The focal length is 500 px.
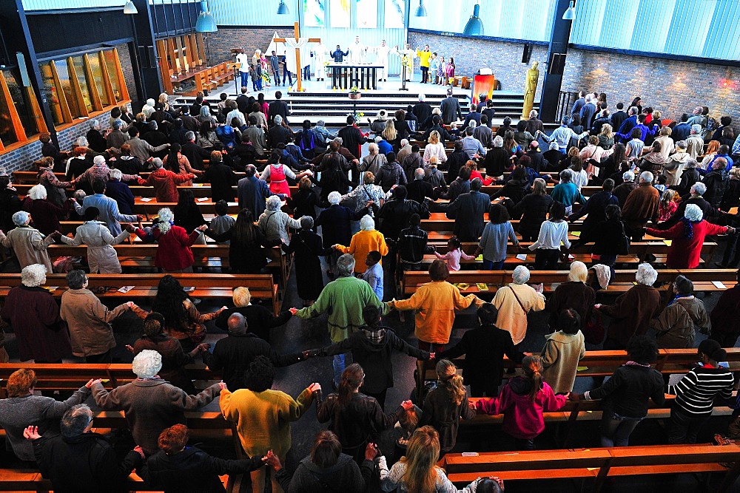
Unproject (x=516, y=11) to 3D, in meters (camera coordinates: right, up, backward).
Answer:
(5.34, 8.60, -18.30)

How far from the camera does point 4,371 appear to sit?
4543mm

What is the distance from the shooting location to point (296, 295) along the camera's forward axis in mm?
7156

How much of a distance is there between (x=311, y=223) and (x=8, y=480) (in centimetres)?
348

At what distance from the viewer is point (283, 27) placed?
2422cm

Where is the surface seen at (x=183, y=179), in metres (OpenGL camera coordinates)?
(-3.10, 1.12, -8.31)

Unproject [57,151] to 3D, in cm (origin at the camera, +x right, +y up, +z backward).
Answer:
(-625, 191, -1000)

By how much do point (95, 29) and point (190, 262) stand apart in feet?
37.2

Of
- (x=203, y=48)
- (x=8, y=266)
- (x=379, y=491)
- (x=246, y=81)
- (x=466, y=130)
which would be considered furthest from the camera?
(x=203, y=48)

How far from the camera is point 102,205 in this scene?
255 inches

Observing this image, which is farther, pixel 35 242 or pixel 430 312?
pixel 35 242

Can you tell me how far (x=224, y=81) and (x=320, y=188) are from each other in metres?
13.5

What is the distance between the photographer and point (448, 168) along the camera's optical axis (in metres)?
9.53

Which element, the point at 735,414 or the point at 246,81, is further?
the point at 246,81

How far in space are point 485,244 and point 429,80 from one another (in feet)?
55.9

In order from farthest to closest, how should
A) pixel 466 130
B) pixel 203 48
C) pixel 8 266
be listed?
1. pixel 203 48
2. pixel 466 130
3. pixel 8 266

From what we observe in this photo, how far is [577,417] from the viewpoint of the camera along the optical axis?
452 centimetres

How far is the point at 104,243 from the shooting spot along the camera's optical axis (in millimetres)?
6000

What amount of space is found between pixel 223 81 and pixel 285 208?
15205 mm

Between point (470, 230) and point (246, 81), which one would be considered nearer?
point (470, 230)

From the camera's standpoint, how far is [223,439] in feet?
14.8

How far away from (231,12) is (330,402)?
24400mm

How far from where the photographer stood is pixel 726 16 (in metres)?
12.3
